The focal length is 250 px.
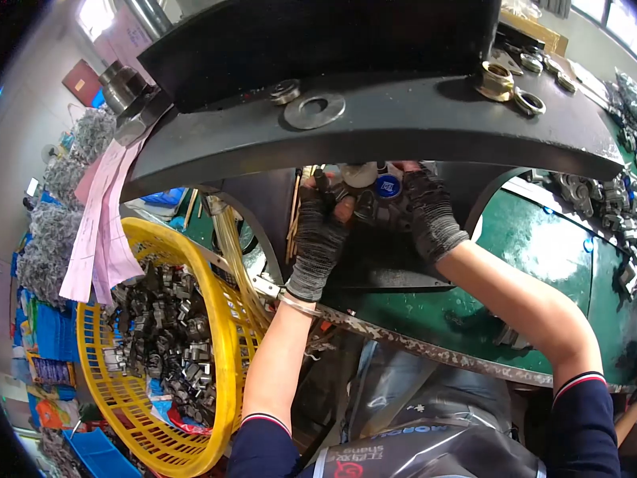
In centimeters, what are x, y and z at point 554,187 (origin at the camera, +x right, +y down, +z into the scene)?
(43.7, -10.5, 28.8)

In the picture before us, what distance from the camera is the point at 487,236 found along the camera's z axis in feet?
0.995

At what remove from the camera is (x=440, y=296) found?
0.295 meters

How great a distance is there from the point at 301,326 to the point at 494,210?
33.4 cm

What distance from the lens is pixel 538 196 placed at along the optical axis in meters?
0.290

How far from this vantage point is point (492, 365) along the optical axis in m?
0.236

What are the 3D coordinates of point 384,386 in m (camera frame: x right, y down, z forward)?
(0.122, 0.283, 0.395)

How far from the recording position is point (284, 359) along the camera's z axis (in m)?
0.266

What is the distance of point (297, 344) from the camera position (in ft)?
0.928

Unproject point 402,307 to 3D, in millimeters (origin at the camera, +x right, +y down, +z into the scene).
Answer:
(111, 92, 306)

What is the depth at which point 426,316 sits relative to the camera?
0.955 ft

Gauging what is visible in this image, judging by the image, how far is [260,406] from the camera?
0.246 meters

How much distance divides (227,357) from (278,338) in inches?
3.13

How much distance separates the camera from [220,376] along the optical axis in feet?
0.837

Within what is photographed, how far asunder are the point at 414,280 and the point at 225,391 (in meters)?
0.285
